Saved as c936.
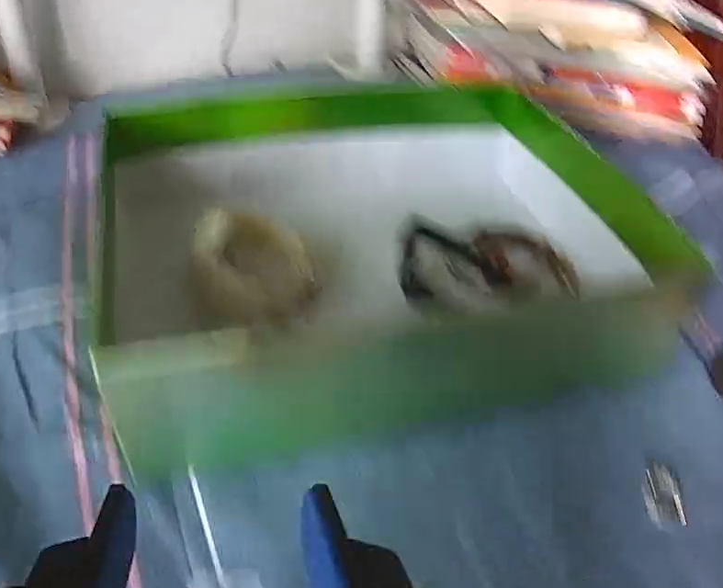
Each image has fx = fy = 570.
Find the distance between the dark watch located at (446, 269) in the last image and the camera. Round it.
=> 32 centimetres
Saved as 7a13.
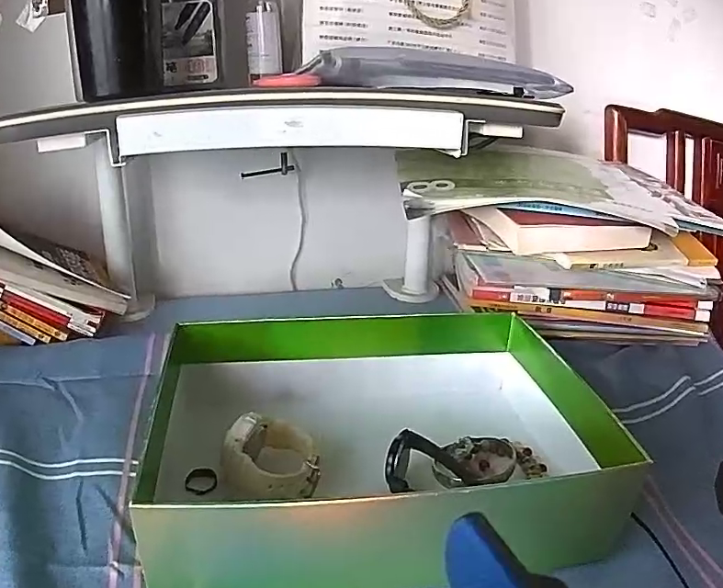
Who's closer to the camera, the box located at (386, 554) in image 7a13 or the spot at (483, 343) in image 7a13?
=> the box located at (386, 554) in image 7a13
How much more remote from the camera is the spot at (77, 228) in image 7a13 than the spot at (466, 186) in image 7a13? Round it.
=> 14 centimetres
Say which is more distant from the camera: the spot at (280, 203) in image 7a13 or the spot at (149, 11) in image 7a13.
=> the spot at (280, 203) in image 7a13
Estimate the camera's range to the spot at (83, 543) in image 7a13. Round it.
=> 28 centimetres
